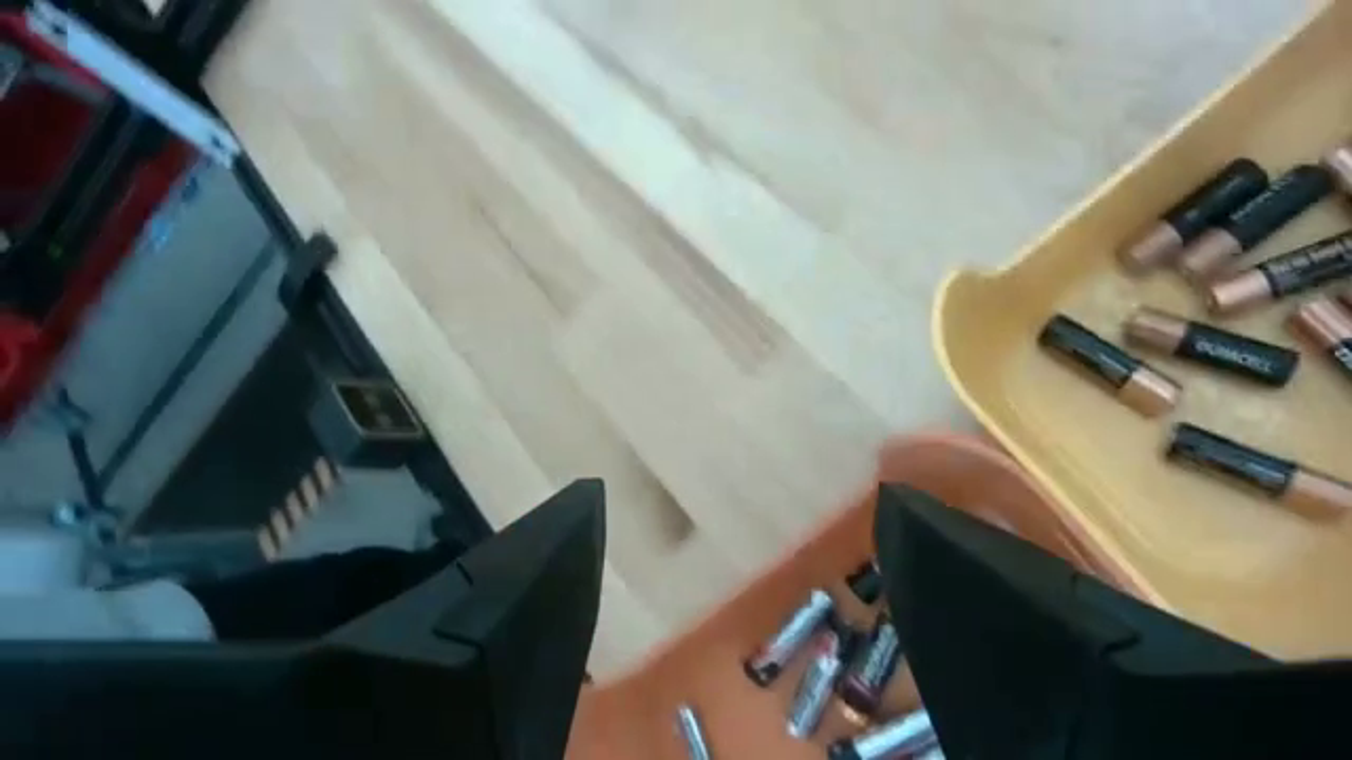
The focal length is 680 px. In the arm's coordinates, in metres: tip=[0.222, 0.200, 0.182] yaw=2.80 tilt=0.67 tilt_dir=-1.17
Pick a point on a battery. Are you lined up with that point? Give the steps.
Battery: at (763, 666)
Spot straight below the gripper: (927, 479)
Offset right in the picture ≈ -0.066 m
Offset up in the picture ≈ -0.079 m
Picture right, in the arm's axes = (cos(yaw), sin(yaw)) = (cos(2.80), sin(2.80)) = (-0.942, 0.335)
Picture up, in the arm's axes = (-sin(yaw), cos(yaw)) = (-0.335, -0.942)
Move = offset right × picture right + offset up × picture up = -0.066 × (-0.942, 0.335) + (-0.079) × (-0.335, -0.942) = (0.089, 0.052) m
Target = tip + move = (0.222, 0.200) + (0.089, 0.052) = (0.311, 0.252) m
Length of the move = √(0.089² + 0.052²) = 0.103 m
Lined up (within 0.02 m)? 0.103 ≥ 0.02, so no
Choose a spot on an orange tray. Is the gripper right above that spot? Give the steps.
Orange tray: at (951, 465)
Spot straight below the gripper: (927, 479)
Offset right in the picture ≈ 0.016 m
Offset up in the picture ≈ 0.006 m
Picture right, in the arm's axes = (cos(yaw), sin(yaw)) = (cos(2.80), sin(2.80)) = (-0.942, 0.335)
Picture up, in the arm's axes = (-sin(yaw), cos(yaw)) = (-0.335, -0.942)
Move = offset right × picture right + offset up × picture up = 0.016 × (-0.942, 0.335) + 0.006 × (-0.335, -0.942) = (-0.017, 0.000) m
Target = tip + move = (0.222, 0.200) + (-0.017, 0.000) = (0.205, 0.200) m
Length of the move = √((-0.017)² + 0.000²) = 0.017 m
Lined up (within 0.02 m)? 0.017 < 0.02, so yes
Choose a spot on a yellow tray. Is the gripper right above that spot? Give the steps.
Yellow tray: at (1241, 566)
Spot straight below the gripper: (927, 479)
Offset right in the picture ≈ 0.100 m
Offset up in the picture ≈ -0.028 m
Picture right, in the arm's axes = (cos(yaw), sin(yaw)) = (cos(2.80), sin(2.80)) = (-0.942, 0.335)
Picture up, in the arm's axes = (-sin(yaw), cos(yaw)) = (-0.335, -0.942)
Move = offset right × picture right + offset up × picture up = 0.100 × (-0.942, 0.335) + (-0.028) × (-0.335, -0.942) = (-0.085, 0.060) m
Target = tip + move = (0.222, 0.200) + (-0.085, 0.060) = (0.137, 0.260) m
Length of the move = √((-0.085)² + 0.060²) = 0.104 m
Lined up (within 0.02 m)? 0.104 ≥ 0.02, so no
